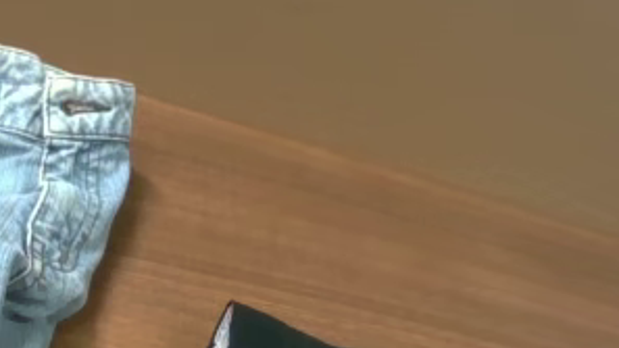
Prompt: Compare the surface at (144, 288) with the surface at (397, 261): which one is closer to the camera?
Response: the surface at (144, 288)

Prompt: Depth difference? the surface at (249, 21) vs. the surface at (124, 249).
Response: 18.1 cm

Prompt: What's the distance from my viewpoint to the surface at (232, 236)?
Response: 45.5 cm

